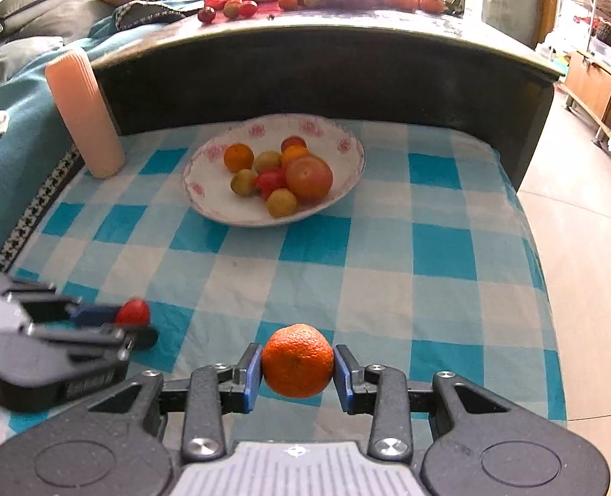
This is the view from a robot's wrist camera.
Now find how far the mandarin at pixel <297, 360> is from the ribbed pink cylinder at pixel <84, 117>. Use centimeters. Number only.
38.6
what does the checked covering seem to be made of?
fabric, probably woven cloth
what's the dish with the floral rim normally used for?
it's normally used for holding or serving food.
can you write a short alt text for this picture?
a robot gripper holds an orange citrus fruit above a blue and white checked cloth, with a plate of mixed fruit behind it.
how far away is the mandarin at pixel <297, 360> from the camera in this shot
Use centimeters. Number only.
12.0
